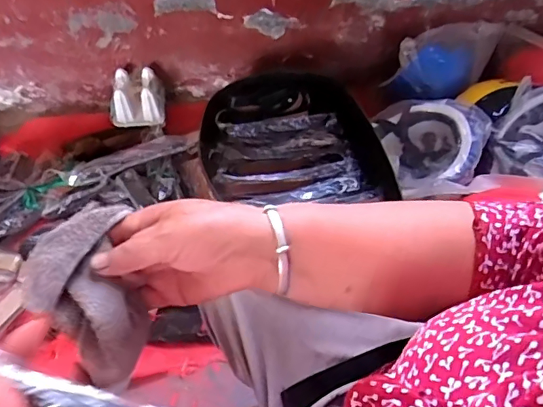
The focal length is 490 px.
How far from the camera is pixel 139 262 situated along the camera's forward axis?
331mm

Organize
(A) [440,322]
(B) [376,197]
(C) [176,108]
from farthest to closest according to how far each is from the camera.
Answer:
1. (C) [176,108]
2. (B) [376,197]
3. (A) [440,322]

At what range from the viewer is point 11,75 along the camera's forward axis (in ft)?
4.12

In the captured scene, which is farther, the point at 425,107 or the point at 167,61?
the point at 167,61

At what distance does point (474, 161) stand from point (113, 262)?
0.87m

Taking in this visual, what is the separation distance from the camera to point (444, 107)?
1.08 m

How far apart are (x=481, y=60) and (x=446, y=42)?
10.0 centimetres

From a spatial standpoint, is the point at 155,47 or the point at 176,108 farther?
the point at 176,108

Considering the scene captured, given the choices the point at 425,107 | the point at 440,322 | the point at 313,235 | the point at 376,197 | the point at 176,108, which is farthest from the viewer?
the point at 176,108

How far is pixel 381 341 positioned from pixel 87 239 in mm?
295

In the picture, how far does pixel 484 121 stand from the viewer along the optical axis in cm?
102.5

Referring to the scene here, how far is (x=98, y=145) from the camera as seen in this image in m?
1.16

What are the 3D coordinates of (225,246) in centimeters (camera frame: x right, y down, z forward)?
(-3.3, 3.1, 34.6)

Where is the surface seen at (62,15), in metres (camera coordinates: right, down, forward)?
(-0.496, -0.446, 1.145)

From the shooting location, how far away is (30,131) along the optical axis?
49.59 inches

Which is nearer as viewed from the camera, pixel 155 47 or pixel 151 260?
pixel 151 260

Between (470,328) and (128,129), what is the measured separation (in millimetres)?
1113

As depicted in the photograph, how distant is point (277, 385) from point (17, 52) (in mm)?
1105

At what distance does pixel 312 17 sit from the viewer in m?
1.25

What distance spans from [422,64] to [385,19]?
18.0 cm

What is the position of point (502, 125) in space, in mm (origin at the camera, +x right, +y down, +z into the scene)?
(501, -170, 1075)

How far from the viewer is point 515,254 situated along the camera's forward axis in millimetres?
356

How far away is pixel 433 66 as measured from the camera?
1.18m
